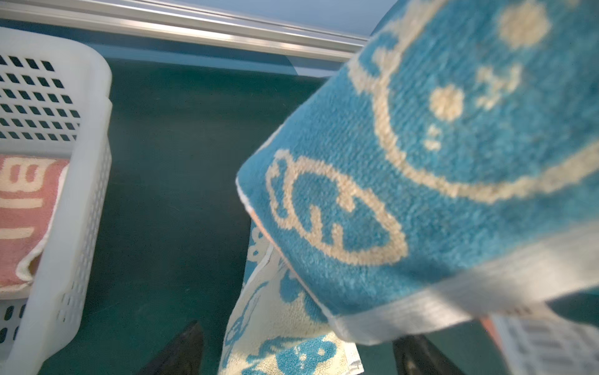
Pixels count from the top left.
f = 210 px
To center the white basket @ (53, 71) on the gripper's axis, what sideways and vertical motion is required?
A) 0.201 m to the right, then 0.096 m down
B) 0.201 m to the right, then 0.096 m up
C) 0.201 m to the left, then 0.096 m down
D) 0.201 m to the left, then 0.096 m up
D)
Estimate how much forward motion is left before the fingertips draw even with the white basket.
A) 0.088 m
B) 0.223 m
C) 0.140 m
C)
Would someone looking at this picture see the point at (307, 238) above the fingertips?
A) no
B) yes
B)
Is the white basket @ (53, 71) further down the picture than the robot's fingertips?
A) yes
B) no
B)
